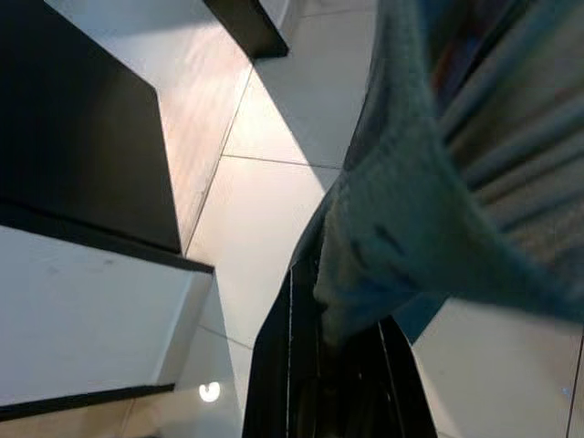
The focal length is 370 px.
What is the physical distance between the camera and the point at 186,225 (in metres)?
1.123

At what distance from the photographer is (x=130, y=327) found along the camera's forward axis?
2.766ft

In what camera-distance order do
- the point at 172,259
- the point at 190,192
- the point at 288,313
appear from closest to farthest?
the point at 288,313 < the point at 172,259 < the point at 190,192

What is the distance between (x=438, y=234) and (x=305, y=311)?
0.107 feet

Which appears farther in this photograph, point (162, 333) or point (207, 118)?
point (207, 118)

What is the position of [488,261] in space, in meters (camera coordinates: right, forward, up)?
(0.037, 0.071, -0.009)

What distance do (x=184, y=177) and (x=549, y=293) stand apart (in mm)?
1192

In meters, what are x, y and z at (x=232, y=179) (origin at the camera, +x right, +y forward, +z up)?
(-0.188, 1.108, 0.114)

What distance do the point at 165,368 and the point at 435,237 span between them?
1009 mm

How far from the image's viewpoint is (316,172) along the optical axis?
999mm

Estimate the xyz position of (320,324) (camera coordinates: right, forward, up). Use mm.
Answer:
(5, 73, -21)

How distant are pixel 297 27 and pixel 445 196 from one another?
3.965ft

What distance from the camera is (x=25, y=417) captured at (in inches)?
27.03

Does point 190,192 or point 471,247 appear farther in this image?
point 190,192

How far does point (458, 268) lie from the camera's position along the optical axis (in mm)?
80

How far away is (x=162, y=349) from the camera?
92.3 centimetres

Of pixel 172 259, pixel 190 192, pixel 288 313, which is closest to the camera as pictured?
pixel 288 313

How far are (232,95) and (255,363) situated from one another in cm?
120.5

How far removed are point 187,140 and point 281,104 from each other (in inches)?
13.58

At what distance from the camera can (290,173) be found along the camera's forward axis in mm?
1033

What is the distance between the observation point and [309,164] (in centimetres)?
101.1

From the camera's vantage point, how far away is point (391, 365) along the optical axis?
0.069 metres
